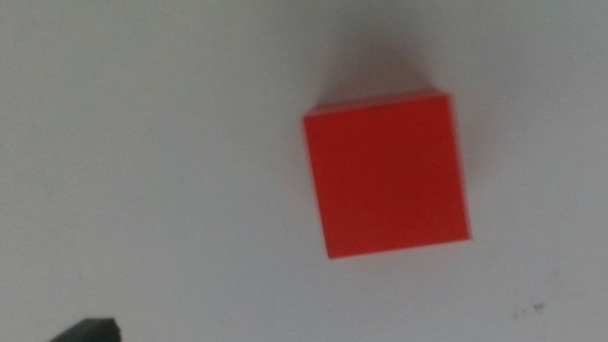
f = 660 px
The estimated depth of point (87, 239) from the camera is 11.1 inches.
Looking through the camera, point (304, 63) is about 10.2 inches away.
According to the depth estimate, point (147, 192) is 10.8 inches from the camera.
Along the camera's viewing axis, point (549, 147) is 9.9 inches out.
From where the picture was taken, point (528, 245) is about 10.2 inches away.
